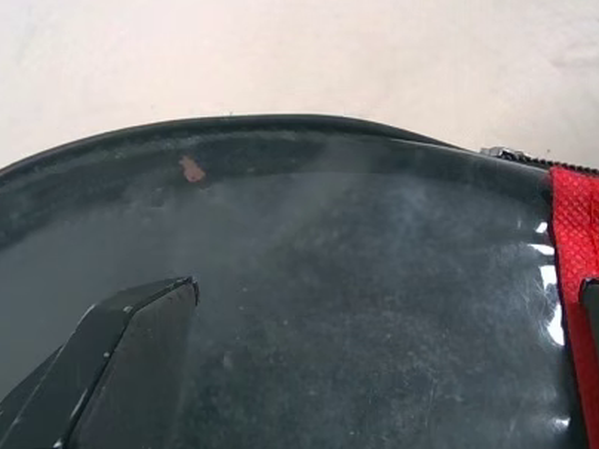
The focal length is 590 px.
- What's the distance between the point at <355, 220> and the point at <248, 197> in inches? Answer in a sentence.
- The actual distance between the point at <355, 220> and the point at <248, 197> is close to 0.9 in.
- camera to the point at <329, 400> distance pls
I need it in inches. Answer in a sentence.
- Along the camera's viewing axis, the point at <329, 400> is 3.9 in out.
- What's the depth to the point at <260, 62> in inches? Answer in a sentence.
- Along the camera's viewing axis, the point at <260, 62> is 7.1 in out.
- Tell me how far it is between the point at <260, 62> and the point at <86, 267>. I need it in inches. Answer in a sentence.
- A straight line from the point at <260, 62> to the point at <86, 267> would be 3.5 in long.
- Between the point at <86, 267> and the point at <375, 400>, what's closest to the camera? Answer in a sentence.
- Of the two, the point at <86, 267> and the point at <375, 400>, the one nearest the camera is the point at <375, 400>.
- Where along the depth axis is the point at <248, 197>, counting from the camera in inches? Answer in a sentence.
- Looking through the camera, the point at <248, 197> is about 4.8 in away.
